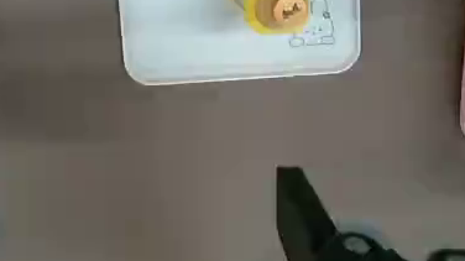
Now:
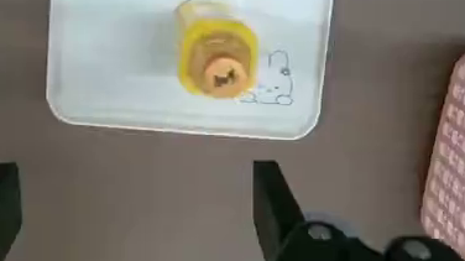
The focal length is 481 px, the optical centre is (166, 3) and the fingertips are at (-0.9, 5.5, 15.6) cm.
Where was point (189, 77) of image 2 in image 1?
[257, 20]
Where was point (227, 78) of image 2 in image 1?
[292, 10]
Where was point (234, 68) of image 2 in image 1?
[296, 2]
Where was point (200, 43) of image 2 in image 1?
out of view
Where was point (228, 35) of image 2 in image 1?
out of view
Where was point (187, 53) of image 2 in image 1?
[252, 0]
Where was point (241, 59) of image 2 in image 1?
out of view
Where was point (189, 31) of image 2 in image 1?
out of view
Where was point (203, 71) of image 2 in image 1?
[271, 10]
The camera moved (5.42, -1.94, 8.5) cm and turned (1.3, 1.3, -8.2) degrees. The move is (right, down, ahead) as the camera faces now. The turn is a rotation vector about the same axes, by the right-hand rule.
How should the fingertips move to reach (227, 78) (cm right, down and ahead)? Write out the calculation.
In image 1: (292, 10)
Lens distortion: small
Without the rotation = (292, 10) rotated by (-1.3, -1.3, 8.2) degrees = (278, 38)
Shift in x = 278 - 227 = 51 px
Pixels from centre = 278 - 166 = 112 px
Depth = (focal length * move right - pixels from centre * move ahead) / shift = (481 * 5.42 - 112 * 8.5) / 51 = (2607.02 - 952) / 51 = 1655.02 / 51 = 32.5 cm
Right of the camera = (x - centre x) * depth / focal length = (227 - 166) * 32.5 / 481 = 4.1 cm
Down from the camera = (y - centre y) * depth / focal length = (78 - 3) * 32.5 / 481 = 5.1 cm
From the fingertips = (right, down, depth) - fingertips = (4.1, 5.1, 32.5) - (-0.9, 5.5, 15.6) = (5.0, -0.4, 16.9) cm
Between the fingers? no
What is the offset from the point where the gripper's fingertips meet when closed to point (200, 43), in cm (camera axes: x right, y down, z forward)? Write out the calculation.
In image 1: out of view, so can't triangulate
Estimated depth ~ 35.2 cm
Right of the camera = (x - centre x) * depth / focal length = (200 - 166) * 35.2 / 481 = 2.5 cm
Down from the camera = (y - centre y) * depth / focal length = (43 - 3) * 35.2 / 481 = 2.9 cm
From the fingertips = (right, down, depth) - fingertips = (2.5, 2.9, 35.2) - (-0.9, 5.5, 15.6) = (3.4, -2.6, 19.6) cm
Between the fingers? no
